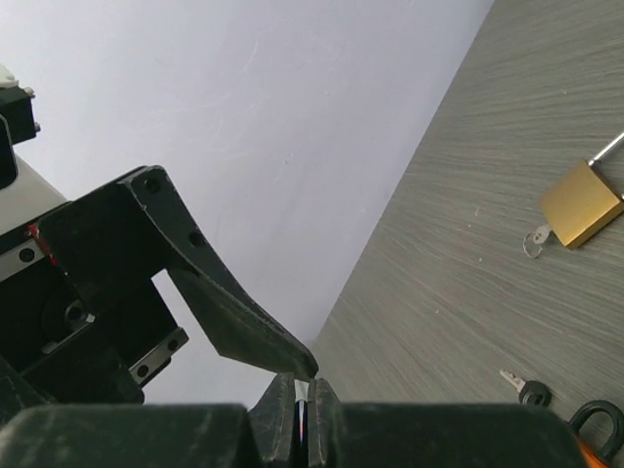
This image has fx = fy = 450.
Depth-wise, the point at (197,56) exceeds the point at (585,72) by 238 millimeters.
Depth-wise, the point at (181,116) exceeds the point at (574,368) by 331 millimeters.
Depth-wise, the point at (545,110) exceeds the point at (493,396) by 63 millimeters.
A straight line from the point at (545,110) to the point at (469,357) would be 228 millimeters long.
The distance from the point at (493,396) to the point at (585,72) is 275 millimeters.
